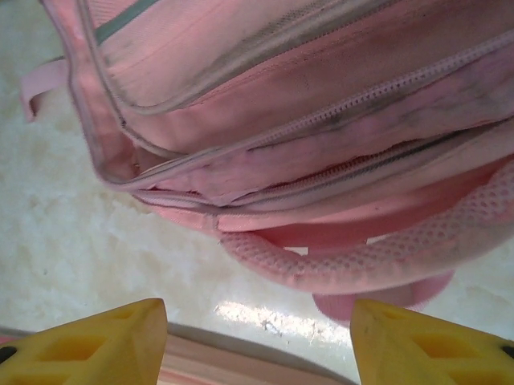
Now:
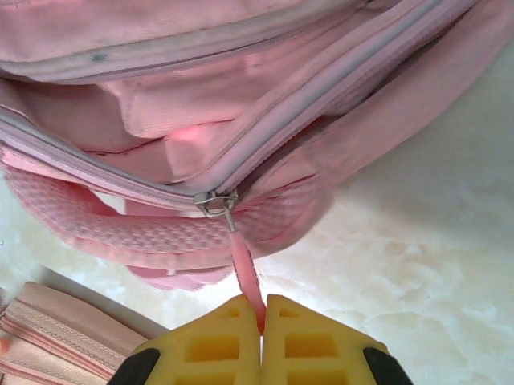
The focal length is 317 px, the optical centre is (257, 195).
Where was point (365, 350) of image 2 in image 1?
on the gripper
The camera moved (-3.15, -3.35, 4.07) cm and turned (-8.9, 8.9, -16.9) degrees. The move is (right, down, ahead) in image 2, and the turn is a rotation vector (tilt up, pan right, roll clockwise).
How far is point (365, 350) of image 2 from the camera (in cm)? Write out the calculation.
Match in image 1: it moves with the camera, so can't triangulate
Depth by eye ≈ 6.3 cm
